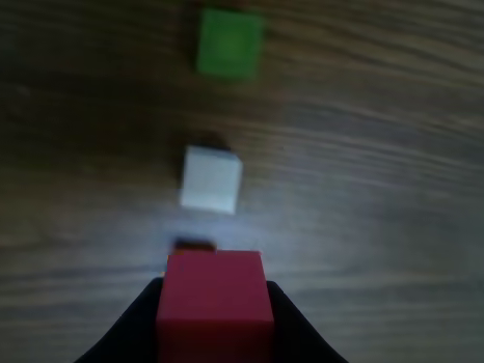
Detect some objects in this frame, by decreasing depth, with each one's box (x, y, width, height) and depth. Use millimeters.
white cube: [180, 146, 62, 69], 161 mm
green cube: [197, 9, 67, 70], 145 mm

